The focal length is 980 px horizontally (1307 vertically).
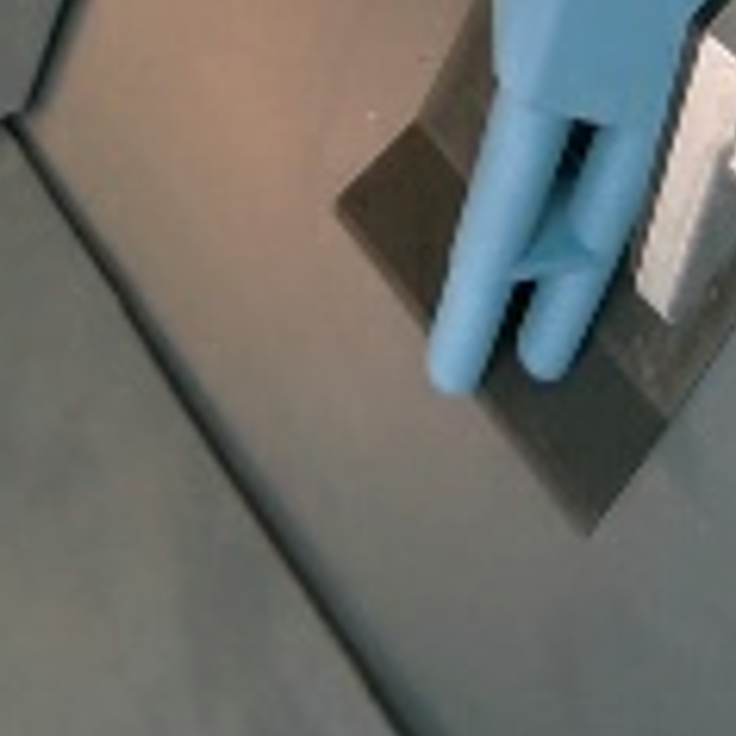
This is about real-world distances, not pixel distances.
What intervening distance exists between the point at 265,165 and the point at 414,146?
0.261 ft

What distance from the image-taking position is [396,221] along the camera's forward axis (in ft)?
1.106

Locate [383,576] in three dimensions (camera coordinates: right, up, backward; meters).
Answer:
(0.007, -0.062, -0.401)

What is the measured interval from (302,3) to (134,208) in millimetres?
118

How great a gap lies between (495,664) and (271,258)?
0.149 meters

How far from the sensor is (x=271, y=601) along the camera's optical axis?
1.349ft

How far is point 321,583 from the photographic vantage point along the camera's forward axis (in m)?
0.419

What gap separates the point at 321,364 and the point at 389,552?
62 millimetres

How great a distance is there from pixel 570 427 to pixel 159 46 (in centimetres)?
22.4

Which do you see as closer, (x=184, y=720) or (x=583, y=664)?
(x=583, y=664)

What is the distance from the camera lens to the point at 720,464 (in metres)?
0.319

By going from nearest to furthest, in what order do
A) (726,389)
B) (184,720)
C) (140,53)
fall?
(726,389)
(184,720)
(140,53)

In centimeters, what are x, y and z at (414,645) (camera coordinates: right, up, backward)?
(1.9, -8.1, -39.8)

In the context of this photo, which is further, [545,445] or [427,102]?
[427,102]

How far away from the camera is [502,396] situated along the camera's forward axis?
0.320 meters

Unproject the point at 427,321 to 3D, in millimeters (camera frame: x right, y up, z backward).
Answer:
(20, 12, -327)

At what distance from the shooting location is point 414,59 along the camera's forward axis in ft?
1.162

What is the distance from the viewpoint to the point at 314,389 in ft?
1.327

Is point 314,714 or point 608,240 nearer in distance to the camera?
point 608,240

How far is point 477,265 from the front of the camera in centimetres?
26.7

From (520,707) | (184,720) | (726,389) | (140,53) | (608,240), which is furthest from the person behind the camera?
(140,53)

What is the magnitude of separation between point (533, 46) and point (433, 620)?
226mm

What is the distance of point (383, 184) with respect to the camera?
0.342 meters
